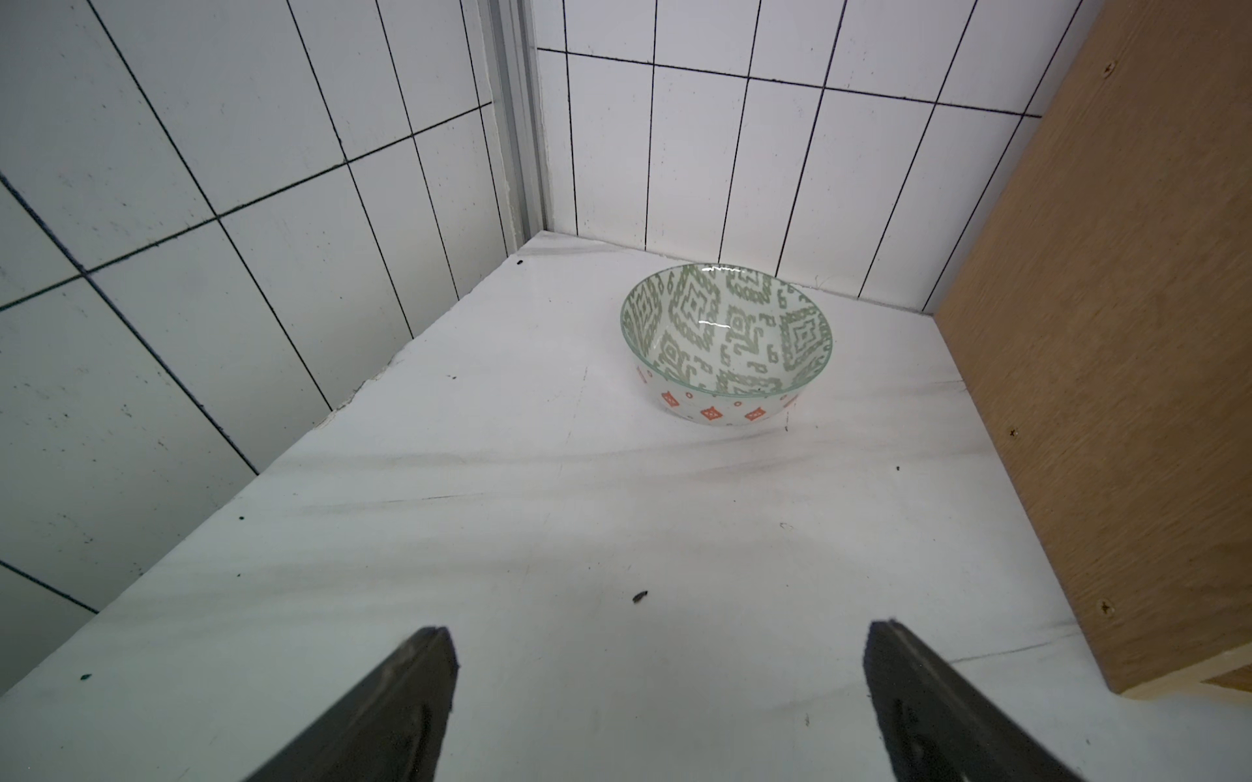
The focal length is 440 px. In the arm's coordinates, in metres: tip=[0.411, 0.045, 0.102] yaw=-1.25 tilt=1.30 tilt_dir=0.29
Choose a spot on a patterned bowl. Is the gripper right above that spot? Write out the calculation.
Patterned bowl: pixel (729, 339)
Going straight down, the gripper lands at: (628, 743)
Error right in the picture ≈ 0.061 m
Error up in the picture ≈ 0.199 m
Picture right, in the arm's axes = (cos(yaw), sin(yaw)) = (cos(-1.25), sin(-1.25)) = (0.315, -0.949)
Picture up, in the arm's axes = (-sin(yaw), cos(yaw)) = (0.949, 0.315)
Move = error right * picture right + error up * picture up = 0.061 * (0.315, -0.949) + 0.199 * (0.949, 0.315) = (0.208, 0.005) m
Goal = tip + move = (0.411, 0.045) + (0.208, 0.005) = (0.619, 0.050) m
Length of the move = sqrt(0.208^2 + 0.005^2) = 0.208 m
Lined up (within 0.02 m)? 0.208 >= 0.02, so no
